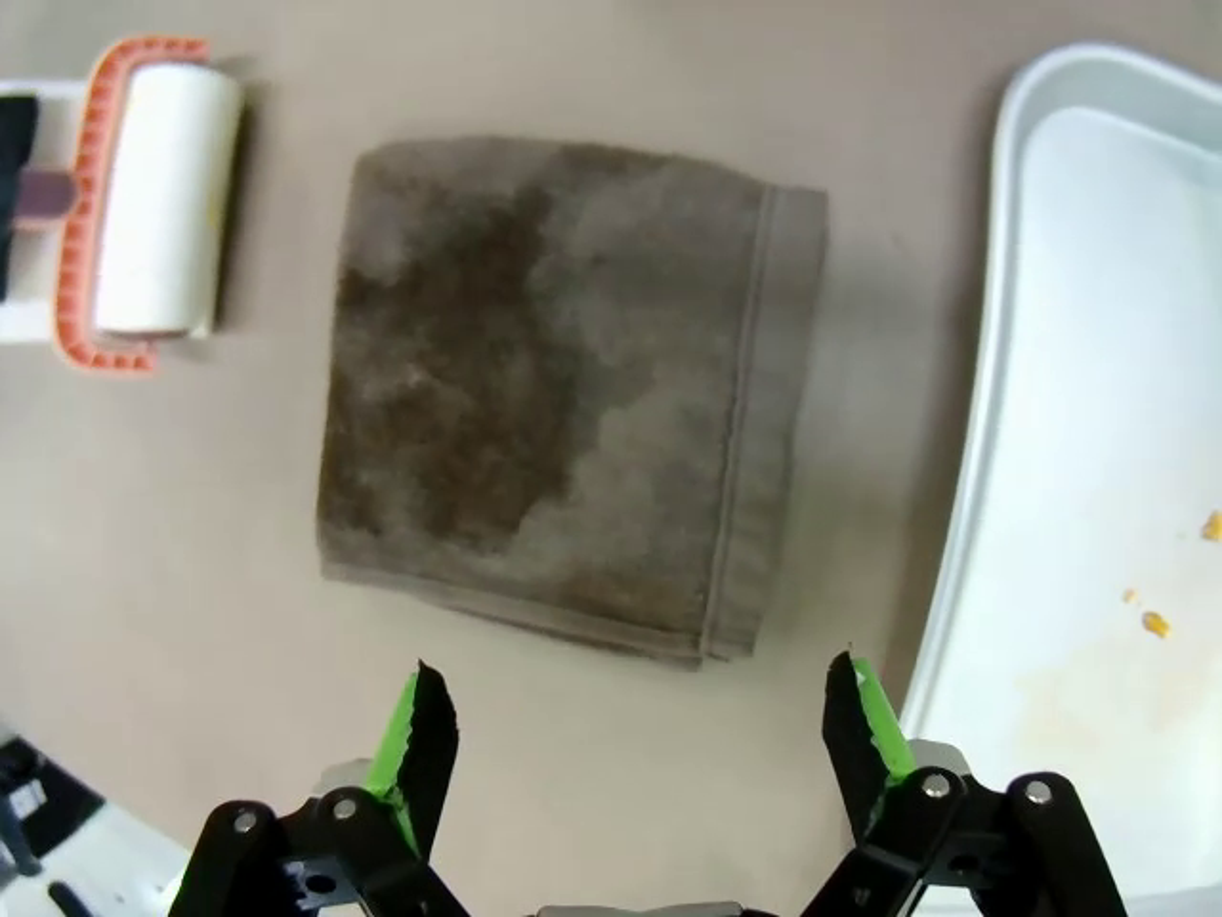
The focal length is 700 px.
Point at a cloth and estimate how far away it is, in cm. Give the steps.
Pixel: (556, 383)
Edge pixels: (529, 625), (598, 145)
Apparent span = √((598 - 529)² + (625 - 145)²) = 485 px
Real span ≈ 16.6 cm
Depth = focal length × real span / apparent span = 700 × 16.6 / 485 = 24.0 cm
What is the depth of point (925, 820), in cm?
9.1
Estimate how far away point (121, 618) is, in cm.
32.0
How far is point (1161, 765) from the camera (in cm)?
20.8
